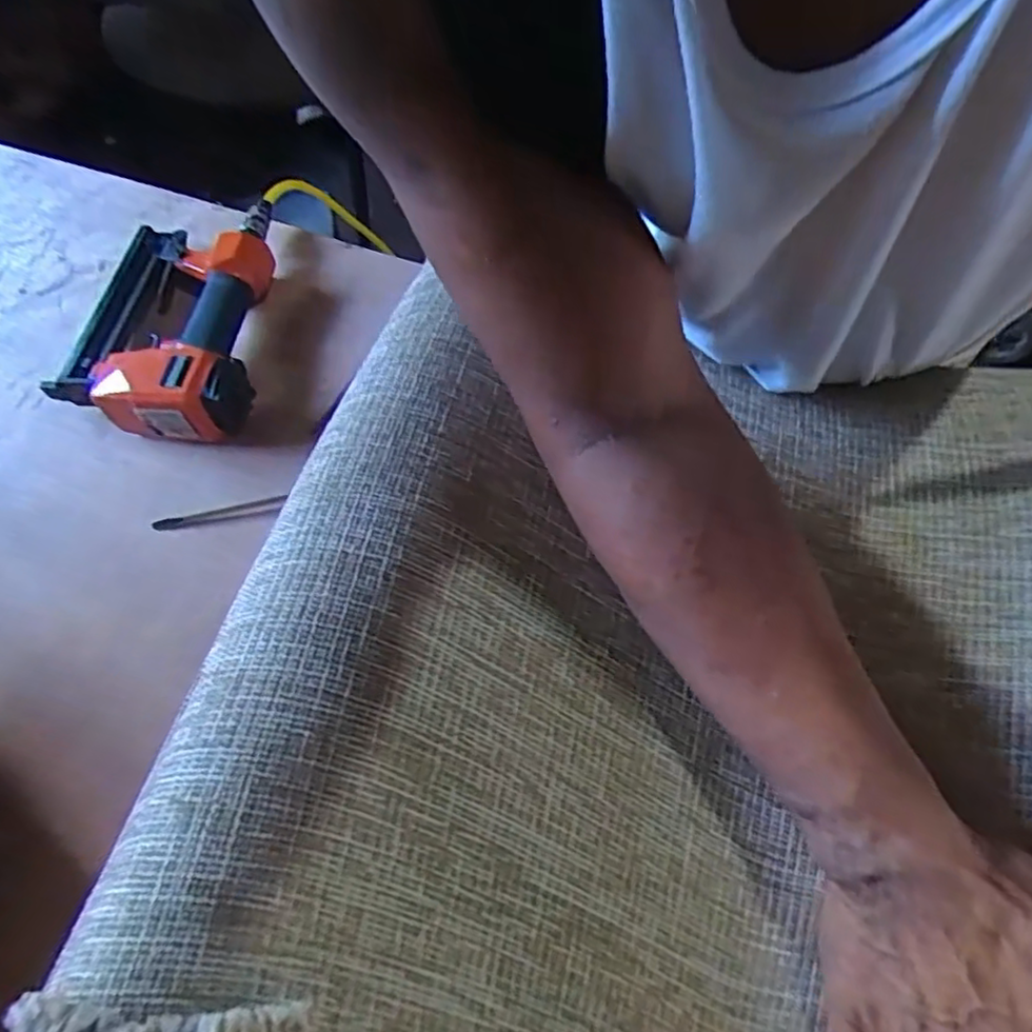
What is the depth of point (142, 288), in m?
0.580
